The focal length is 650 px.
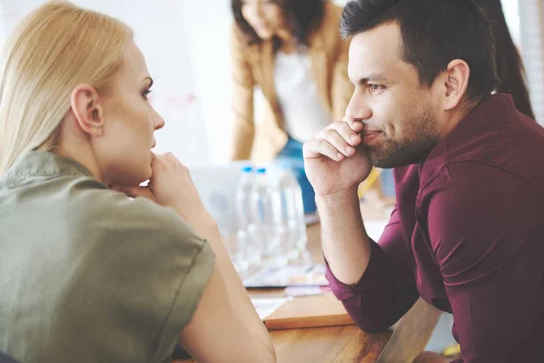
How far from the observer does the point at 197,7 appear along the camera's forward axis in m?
4.31

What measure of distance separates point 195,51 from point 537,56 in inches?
83.1

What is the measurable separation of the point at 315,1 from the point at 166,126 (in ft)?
6.65

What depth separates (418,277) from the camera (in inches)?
51.8

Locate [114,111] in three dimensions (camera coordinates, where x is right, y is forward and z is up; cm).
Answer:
(-22, 91, 10)

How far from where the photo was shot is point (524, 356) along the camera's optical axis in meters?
1.05

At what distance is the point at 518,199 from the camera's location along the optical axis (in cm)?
105

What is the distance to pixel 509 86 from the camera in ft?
5.79

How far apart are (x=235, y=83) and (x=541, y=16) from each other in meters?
1.86

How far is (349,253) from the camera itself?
134 centimetres

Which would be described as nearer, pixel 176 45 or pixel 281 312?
pixel 281 312

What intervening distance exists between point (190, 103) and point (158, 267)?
12.1ft

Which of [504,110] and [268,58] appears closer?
[504,110]

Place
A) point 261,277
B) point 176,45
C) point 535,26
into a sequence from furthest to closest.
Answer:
point 176,45 → point 535,26 → point 261,277

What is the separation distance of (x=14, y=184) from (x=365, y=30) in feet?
2.44

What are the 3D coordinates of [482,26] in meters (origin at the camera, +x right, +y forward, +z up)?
(0.40, 1.25, 0.30)

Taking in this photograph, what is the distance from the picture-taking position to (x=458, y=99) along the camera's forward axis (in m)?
1.23

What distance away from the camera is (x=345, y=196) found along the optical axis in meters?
1.39

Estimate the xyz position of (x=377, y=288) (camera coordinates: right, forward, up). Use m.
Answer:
(0.21, 1.31, -0.21)

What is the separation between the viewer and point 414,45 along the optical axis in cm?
123

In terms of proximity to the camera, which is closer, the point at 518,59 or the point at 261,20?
the point at 518,59

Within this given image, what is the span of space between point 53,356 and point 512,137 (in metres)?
0.81

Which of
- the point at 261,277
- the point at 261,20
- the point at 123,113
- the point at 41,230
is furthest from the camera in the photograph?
the point at 261,20
